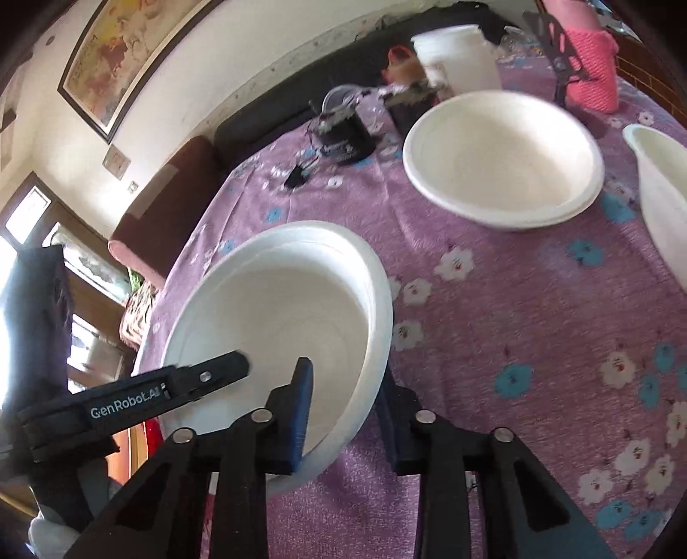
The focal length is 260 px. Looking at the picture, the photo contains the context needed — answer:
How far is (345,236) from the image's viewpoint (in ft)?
0.40

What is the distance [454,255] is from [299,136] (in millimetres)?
444

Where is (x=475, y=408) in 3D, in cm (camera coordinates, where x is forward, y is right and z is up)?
(10.4, 6.4, -5.2)

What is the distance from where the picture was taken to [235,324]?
16.5 centimetres

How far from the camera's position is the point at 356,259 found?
0.377 feet

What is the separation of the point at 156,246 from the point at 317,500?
1387 millimetres

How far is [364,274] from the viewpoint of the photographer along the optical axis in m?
0.11

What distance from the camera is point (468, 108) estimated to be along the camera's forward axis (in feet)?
0.47

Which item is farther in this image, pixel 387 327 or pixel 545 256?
pixel 545 256

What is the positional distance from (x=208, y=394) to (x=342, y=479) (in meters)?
0.10

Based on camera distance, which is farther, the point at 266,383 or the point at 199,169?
the point at 199,169

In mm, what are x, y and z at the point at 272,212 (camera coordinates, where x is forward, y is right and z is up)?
(315, -84, 106)

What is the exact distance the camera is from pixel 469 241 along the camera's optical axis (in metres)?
0.15

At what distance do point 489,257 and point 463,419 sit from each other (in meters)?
0.09

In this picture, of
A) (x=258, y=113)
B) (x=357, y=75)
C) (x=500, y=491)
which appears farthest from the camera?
(x=258, y=113)

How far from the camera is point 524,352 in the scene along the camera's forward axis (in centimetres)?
10.3

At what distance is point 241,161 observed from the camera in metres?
1.33

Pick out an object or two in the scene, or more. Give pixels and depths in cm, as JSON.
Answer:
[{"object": "dark sofa", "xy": [172, 202], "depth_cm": 117.3}, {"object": "white bowl", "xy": [503, 159], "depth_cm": 15.4}]
